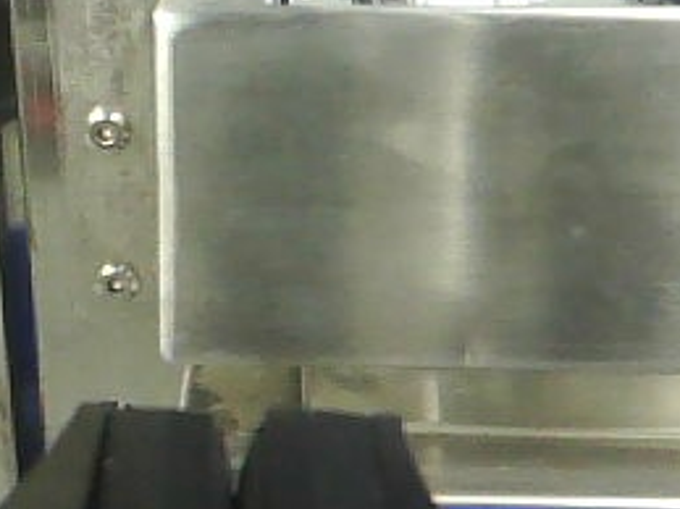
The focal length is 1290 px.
Q: Please identify which of the spot at (544, 379) and the spot at (329, 103) is nearest the camera.
A) the spot at (544, 379)
B) the spot at (329, 103)
A: B)
Q: Roughly how far is the spot at (376, 266) from the spot at (290, 142) in the actual scene?
A) 43 mm
B) 66 mm
C) 28 mm
D) 102 mm
A: C)
Q: How far would I have to move to get from the spot at (329, 103) to the spot at (497, 66) in a straight line?
A: 29 mm
Q: How far does the spot at (376, 266) lie from the point of view of this shot?
A) 235 mm
B) 125 mm
C) 66 mm
A: A)
Q: For this image, is the spot at (290, 142) less than 500 mm away from the camera?
A) Yes
B) No
A: A)
